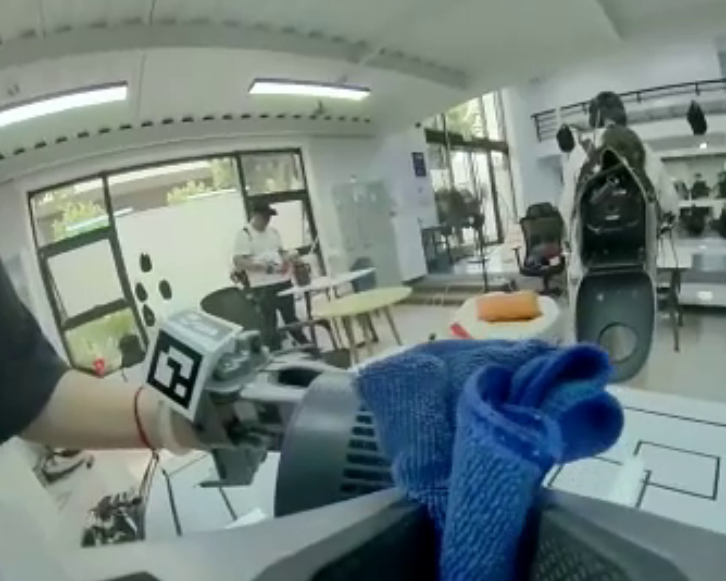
How far is the cloth at (481,460) from the surface at (364,142)? (in feet) Tell me briefly.
Estimated: 18.6 ft.
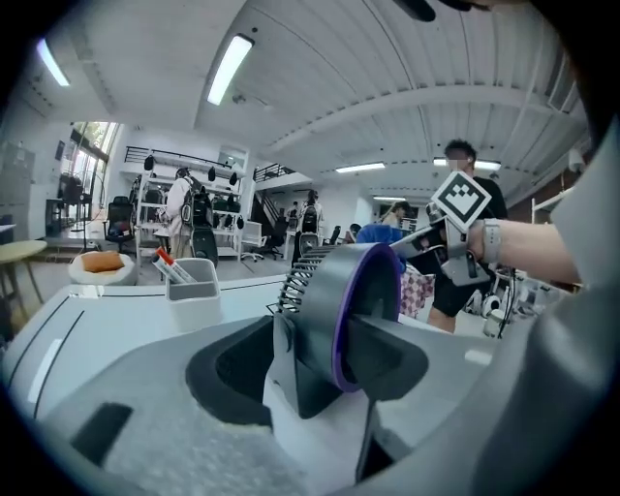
How far is the surface at (374,138) from the surface at (361,368)? (in feet) Tell me briefly.
Estimated: 11.1 ft.
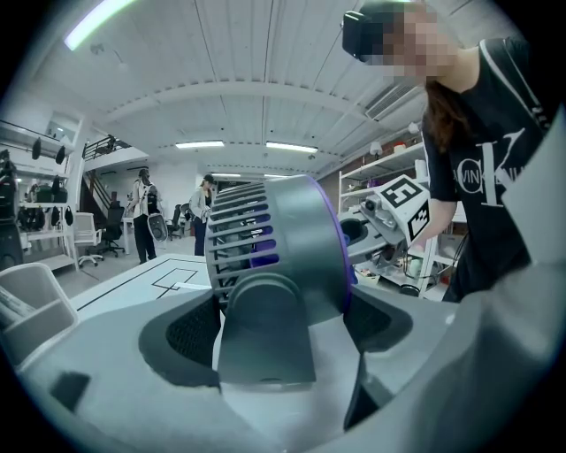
How far is the surface at (172,133) from the surface at (256,158)? (in feet) Tell me briefly.
Estimated: 9.1 ft.
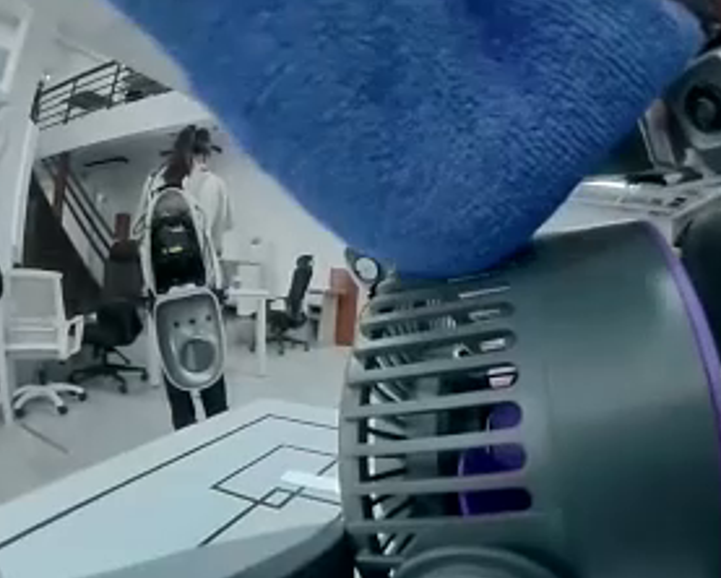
How far is the surface at (337,285) from the surface at (321,287)? (in feet) Tell me briefly.
Estimated: 0.7 ft.
